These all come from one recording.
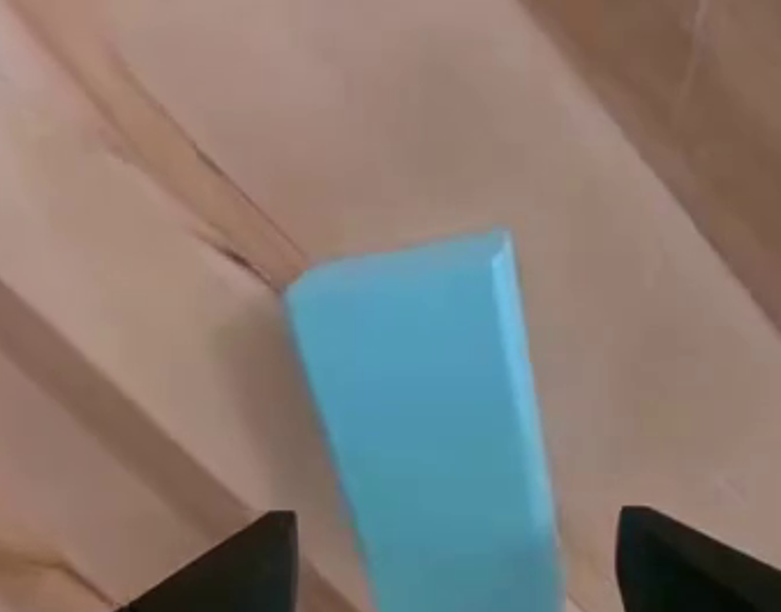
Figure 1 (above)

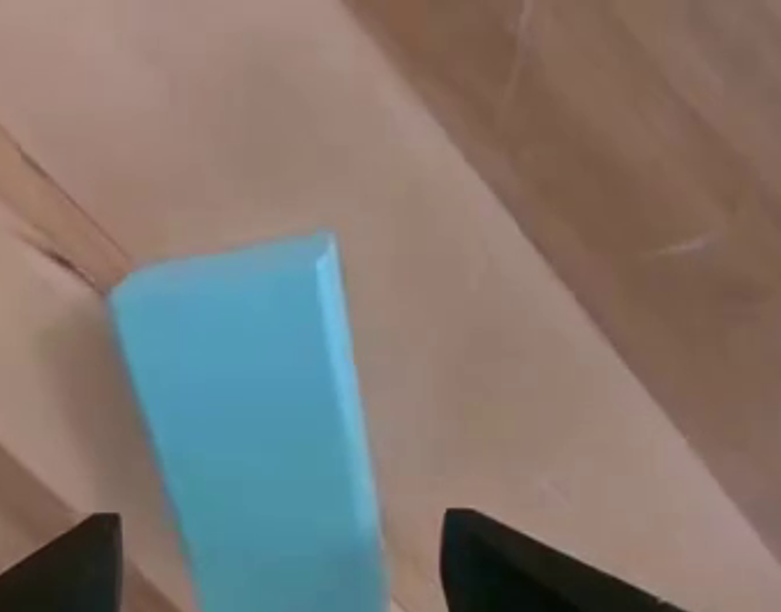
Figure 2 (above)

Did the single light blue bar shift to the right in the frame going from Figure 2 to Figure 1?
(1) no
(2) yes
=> 2
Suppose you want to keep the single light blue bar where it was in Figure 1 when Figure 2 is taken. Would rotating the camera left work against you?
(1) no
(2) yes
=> 1
